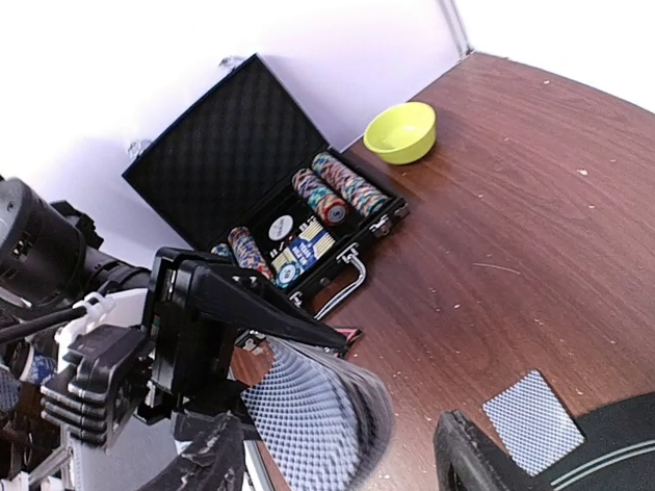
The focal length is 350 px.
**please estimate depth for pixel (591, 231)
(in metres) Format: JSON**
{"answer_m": 0.313}

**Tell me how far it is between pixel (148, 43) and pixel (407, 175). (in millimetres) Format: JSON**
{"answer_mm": 460}

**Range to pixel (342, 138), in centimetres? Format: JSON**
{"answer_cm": 67.4}

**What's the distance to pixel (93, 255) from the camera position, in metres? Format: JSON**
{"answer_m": 0.194}

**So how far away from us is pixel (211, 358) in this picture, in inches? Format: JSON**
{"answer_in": 7.5}

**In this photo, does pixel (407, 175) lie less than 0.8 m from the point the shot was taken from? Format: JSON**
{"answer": true}

